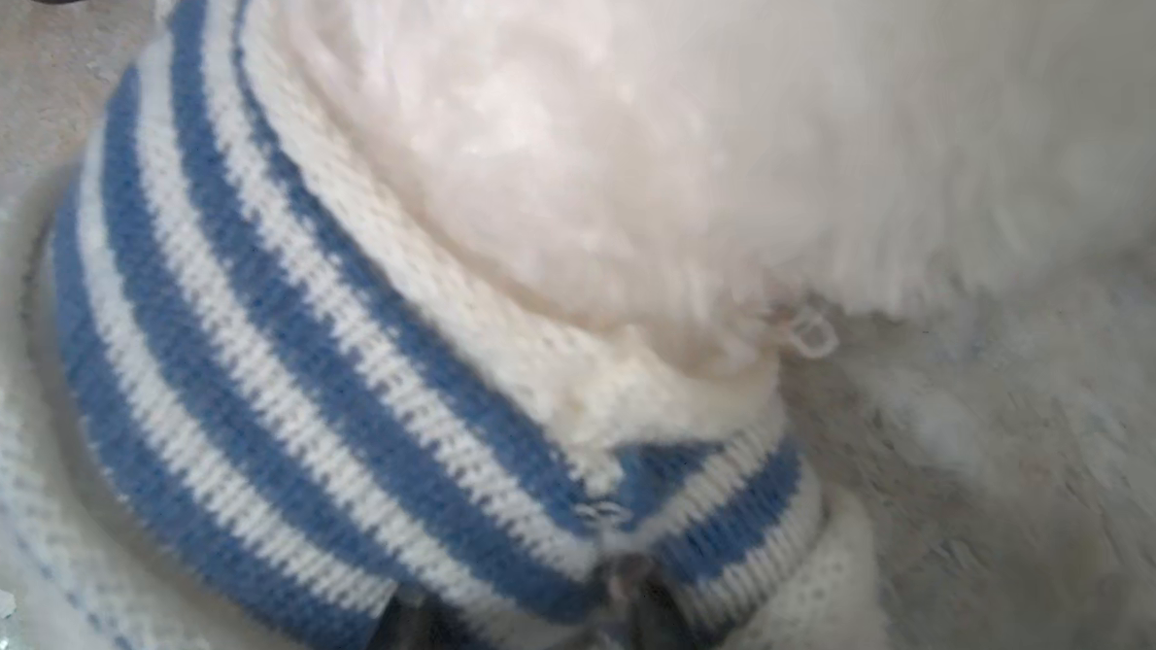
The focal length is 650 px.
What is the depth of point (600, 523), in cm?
7.9
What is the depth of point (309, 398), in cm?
7.8
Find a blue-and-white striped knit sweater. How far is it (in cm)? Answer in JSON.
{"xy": [303, 439], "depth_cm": 7.8}
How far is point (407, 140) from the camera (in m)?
0.081
